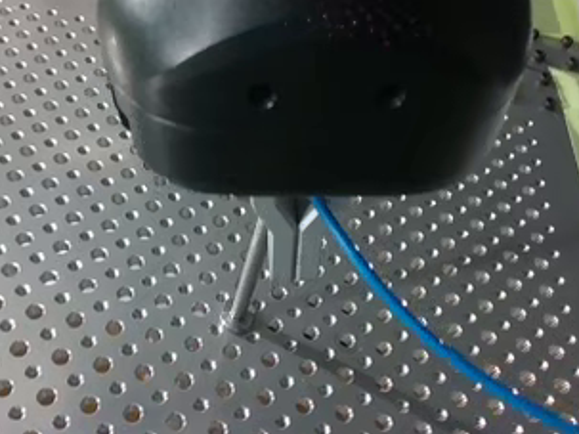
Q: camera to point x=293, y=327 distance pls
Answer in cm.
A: 30.9 cm
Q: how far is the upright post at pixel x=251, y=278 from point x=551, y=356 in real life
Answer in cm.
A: 18.4 cm
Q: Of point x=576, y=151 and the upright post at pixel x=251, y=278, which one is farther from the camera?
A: point x=576, y=151
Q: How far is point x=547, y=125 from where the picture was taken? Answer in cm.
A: 45.6 cm
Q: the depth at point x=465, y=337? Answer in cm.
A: 32.9 cm
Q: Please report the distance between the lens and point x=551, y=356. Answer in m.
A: 0.334 m
